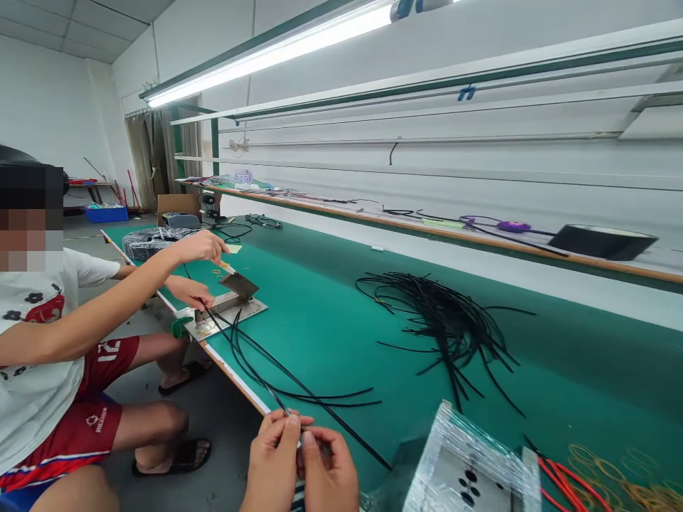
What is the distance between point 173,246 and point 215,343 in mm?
369

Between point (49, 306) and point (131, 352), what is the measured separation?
1.344 feet

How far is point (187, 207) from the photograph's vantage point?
121.6 centimetres

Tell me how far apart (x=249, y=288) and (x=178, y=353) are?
0.65 metres

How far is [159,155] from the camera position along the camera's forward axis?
8.778 feet

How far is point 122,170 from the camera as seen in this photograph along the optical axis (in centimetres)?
324.6

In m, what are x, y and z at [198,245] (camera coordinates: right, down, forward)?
(-0.269, -0.026, 0.370)

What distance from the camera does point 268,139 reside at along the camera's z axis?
160.8 centimetres

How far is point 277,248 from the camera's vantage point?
1.23m

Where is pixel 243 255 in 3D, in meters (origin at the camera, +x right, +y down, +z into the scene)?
(-0.488, -0.005, 1.053)

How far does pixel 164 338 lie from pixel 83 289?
41.8 centimetres

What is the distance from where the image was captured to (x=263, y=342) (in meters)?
0.56

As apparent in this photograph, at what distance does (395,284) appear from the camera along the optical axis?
1.09 meters

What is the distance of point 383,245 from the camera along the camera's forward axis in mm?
1648

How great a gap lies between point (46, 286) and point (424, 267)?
151.1 cm

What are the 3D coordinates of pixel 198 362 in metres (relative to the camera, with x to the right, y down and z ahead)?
(-0.740, 0.771, 1.030)

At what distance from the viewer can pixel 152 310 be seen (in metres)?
1.42

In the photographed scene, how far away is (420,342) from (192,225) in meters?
1.36
